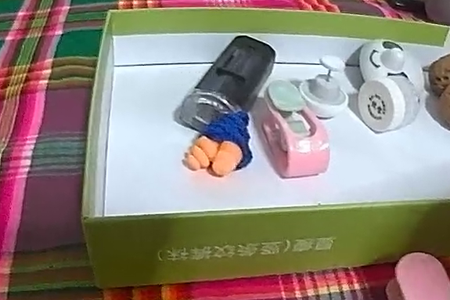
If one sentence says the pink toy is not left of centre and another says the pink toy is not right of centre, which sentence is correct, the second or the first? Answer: the first
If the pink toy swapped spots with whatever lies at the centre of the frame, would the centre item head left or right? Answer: right
